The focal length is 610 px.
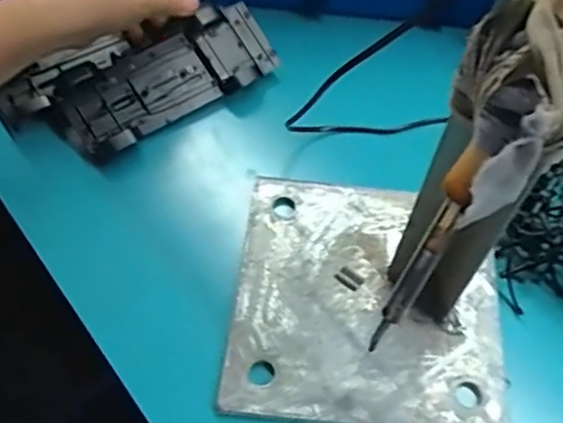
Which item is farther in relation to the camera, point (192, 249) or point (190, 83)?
point (190, 83)

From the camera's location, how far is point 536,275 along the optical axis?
0.459m

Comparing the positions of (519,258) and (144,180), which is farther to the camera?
(144,180)

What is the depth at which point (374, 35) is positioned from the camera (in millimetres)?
622

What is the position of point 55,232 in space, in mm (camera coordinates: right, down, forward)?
(-183, 17, 501)

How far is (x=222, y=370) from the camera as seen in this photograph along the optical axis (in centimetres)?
42.3

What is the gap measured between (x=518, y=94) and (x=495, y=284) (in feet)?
0.783

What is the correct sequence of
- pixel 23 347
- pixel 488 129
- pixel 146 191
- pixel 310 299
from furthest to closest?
pixel 23 347, pixel 146 191, pixel 310 299, pixel 488 129

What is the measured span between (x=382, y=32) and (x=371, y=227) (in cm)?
24.6

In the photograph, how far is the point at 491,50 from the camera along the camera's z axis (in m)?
0.271

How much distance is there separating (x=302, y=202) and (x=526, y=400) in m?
0.224

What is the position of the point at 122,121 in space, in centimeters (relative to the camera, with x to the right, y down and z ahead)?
(-13.8, -7.8, 53.4)

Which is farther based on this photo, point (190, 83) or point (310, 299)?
point (190, 83)

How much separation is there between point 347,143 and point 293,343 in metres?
0.212

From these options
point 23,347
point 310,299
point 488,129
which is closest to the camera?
point 488,129

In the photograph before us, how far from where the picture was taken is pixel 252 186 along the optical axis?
509mm

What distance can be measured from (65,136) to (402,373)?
1.119ft

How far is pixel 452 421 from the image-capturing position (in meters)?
0.406

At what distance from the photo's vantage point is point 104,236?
1.641ft

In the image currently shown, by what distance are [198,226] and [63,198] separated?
11.6 cm

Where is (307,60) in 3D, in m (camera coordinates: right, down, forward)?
(0.026, -0.153, 0.618)

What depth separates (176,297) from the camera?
46.9cm

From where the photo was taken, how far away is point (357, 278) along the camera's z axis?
46.7cm
